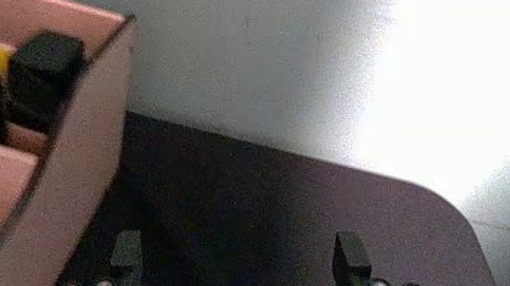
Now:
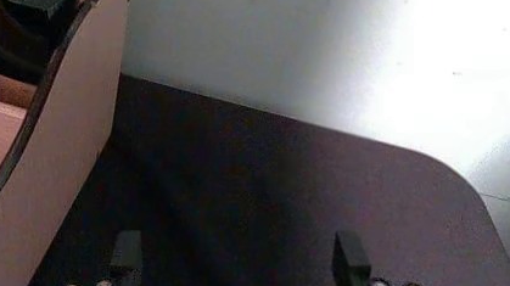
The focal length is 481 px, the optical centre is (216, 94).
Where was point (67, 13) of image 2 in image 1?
[73, 70]
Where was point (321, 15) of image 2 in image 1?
[313, 55]
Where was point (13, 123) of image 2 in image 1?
[27, 167]
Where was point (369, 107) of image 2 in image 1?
[362, 141]
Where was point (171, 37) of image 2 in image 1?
[174, 77]
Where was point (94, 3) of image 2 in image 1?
[96, 60]
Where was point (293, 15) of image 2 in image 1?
[287, 56]
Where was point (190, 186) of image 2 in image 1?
[190, 219]
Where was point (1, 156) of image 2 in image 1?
[16, 195]
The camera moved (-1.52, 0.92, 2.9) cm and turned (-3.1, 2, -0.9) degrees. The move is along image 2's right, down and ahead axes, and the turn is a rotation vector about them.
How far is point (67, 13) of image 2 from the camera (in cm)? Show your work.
In image 1: (73, 70)
Lens distortion: small
With the camera's turn undone = (73, 70) rotated by (3.1, -2, 0.9) degrees = (54, 41)
Parallax in y = 41 - 13 = 28 px
Pixels from centre = 41 - 94 = -53 px
Depth = (focal length * move down - pixels from centre * move ahead) / parallax = (481 * 0.92 - (-53) * 2.9) / 28 = (442.52 - (-153.7)) / 28 = 596.22 / 28 = 21.3 cm
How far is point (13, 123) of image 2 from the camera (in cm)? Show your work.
In image 1: (27, 167)
Lens distortion: small
With the camera's turn undone = (27, 167) rotated by (3.1, -2, 0.9) degrees = (8, 138)
Parallax in y = 138 - 123 = 15 px
Pixels from centre = 138 - 94 = 44 px
Depth = (focal length * move down - pixels from centre * move ahead) / parallax = (481 * 0.92 - 44 * 2.9) / 15 = (442.52 - 127.6) / 15 = 314.92 / 15 = 21.0 cm
